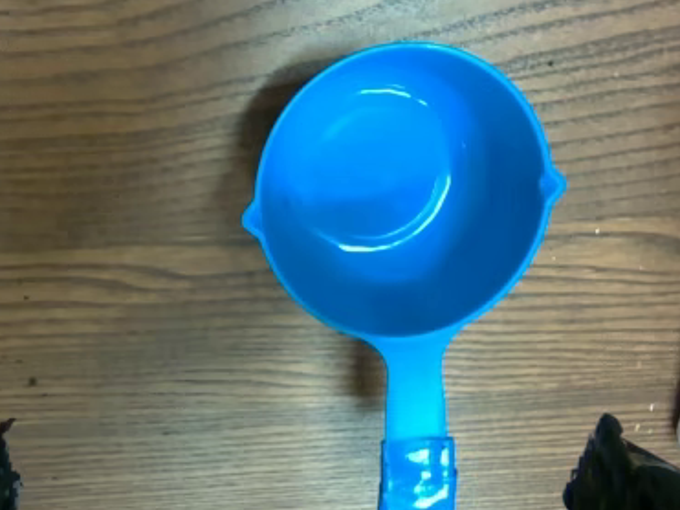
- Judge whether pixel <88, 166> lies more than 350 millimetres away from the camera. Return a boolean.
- false
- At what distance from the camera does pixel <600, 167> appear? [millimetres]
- 230 millimetres
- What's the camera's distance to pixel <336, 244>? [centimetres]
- 21.3 centimetres
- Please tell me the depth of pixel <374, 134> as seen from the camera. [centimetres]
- 20.8 centimetres
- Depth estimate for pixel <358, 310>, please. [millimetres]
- 190 millimetres
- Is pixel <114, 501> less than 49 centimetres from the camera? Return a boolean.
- true
